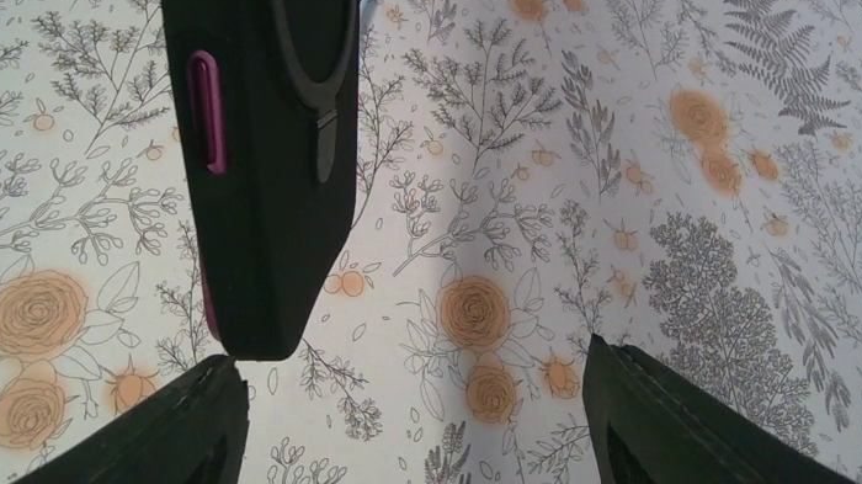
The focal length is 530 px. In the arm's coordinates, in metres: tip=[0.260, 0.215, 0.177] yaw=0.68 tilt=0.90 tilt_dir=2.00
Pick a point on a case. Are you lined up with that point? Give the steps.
Case: pixel (262, 115)
Where the gripper would land, going straight down: (325, 410)
Offset right in the image ≈ -0.033 m
Offset up in the image ≈ 0.040 m
Image right, in the arm's axes = (cos(yaw), sin(yaw)) = (cos(0.68), sin(0.68)) = (0.778, 0.629)
Image up, in the arm's axes = (-sin(yaw), cos(yaw)) = (-0.629, 0.778)
Move = offset right × image right + offset up × image up = -0.033 × (0.778, 0.629) + 0.040 × (-0.629, 0.778) = (-0.051, 0.010) m
New position = tip + move = (0.260, 0.215) + (-0.051, 0.010) = (0.209, 0.225) m
Distance to move = √((-0.051)² + 0.010²) = 0.052 m
Lined up (within 0.02 m)? 0.052 ≥ 0.02, so no
